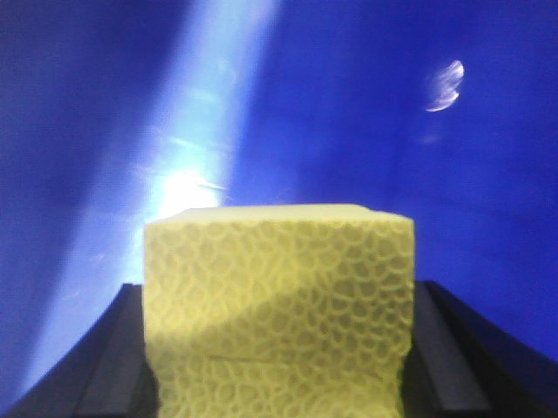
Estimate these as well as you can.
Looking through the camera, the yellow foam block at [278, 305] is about 0.09 metres away.
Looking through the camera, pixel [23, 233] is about 0.25 metres away.
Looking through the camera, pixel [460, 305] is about 0.09 metres away.
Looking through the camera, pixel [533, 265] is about 0.25 metres away.
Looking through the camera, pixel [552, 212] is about 0.26 metres away.
